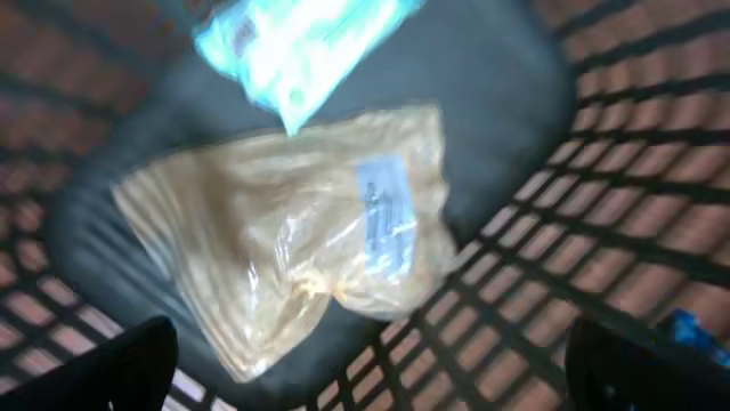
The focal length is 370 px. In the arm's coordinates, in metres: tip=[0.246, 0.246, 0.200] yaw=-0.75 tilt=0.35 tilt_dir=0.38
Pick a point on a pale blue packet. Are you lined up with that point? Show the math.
Pale blue packet: at (288, 46)
Spot straight below the gripper: (329, 228)
Gap right in the image ≈ -0.024 m
Gap up in the image ≈ 0.113 m
Image right, in the arm's axes = (cos(yaw), sin(yaw)) = (cos(-0.75), sin(-0.75)) = (0.732, -0.682)
Image up, in the arm's axes = (-sin(yaw), cos(yaw)) = (0.682, 0.732)
Move = gap right · image right + gap up · image up = -0.024 · (0.732, -0.682) + 0.113 · (0.682, 0.732) = (0.059, 0.099) m
New position = tip + move = (0.246, 0.246) + (0.059, 0.099) = (0.305, 0.345) m
Length of the move = √(0.059² + 0.099²) = 0.115 m
Lined up (within 0.02 m)? 0.115 ≥ 0.02, so no
